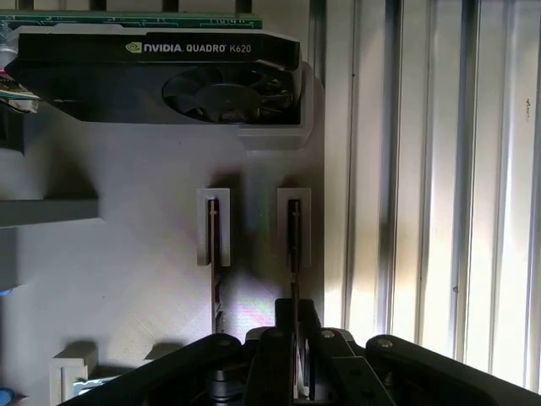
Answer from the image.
Measured from the camera, the graphics card @ (x=169, y=84) is 11.0cm away.
The ram @ (x=293, y=242) lies at a distance from the grey holder @ (x=203, y=228) of about 4.0cm.
The table @ (x=440, y=211) sits deeper in the scene than the ram @ (x=293, y=242), by 2.9cm.
The distance from the camera to the grey holder @ (x=203, y=228) is 14.7cm.
The z-distance from the camera to the surface at (x=430, y=81) is 17.1cm.
